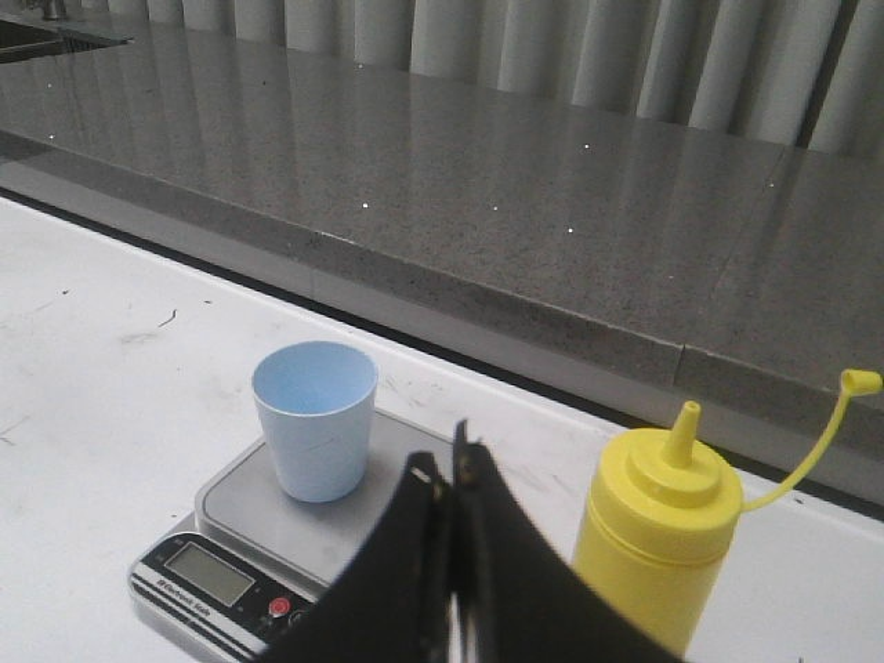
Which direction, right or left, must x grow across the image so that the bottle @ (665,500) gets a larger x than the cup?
right
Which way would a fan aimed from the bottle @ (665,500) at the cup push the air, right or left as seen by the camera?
left
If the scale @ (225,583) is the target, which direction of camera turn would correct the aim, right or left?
left
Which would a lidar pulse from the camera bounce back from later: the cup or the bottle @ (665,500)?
the cup
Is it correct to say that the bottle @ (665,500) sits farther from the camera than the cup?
no
